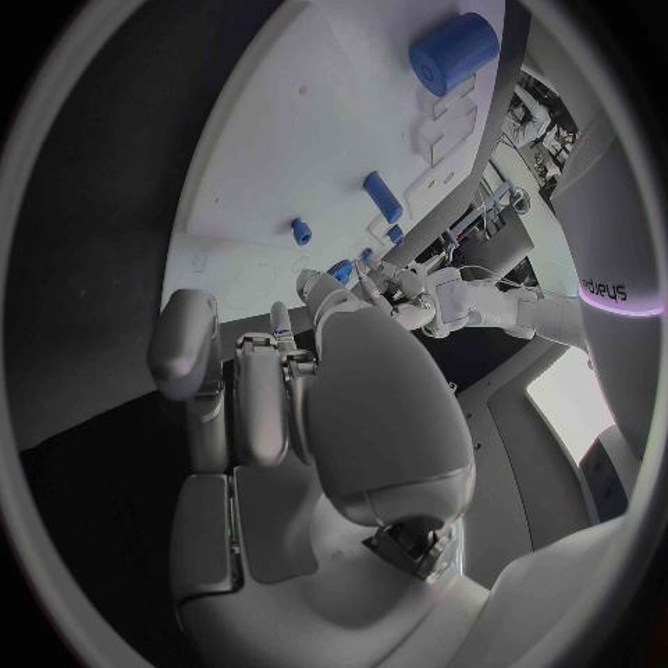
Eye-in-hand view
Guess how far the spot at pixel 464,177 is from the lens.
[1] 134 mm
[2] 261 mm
2
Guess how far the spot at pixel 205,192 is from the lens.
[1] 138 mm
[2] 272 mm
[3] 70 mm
3
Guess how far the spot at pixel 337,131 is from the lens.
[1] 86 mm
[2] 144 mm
1
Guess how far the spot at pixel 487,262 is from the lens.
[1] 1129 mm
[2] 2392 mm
1
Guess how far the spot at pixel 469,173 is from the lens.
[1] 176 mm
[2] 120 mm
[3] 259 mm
3
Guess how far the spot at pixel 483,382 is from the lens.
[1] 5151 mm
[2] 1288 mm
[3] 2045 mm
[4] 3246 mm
3
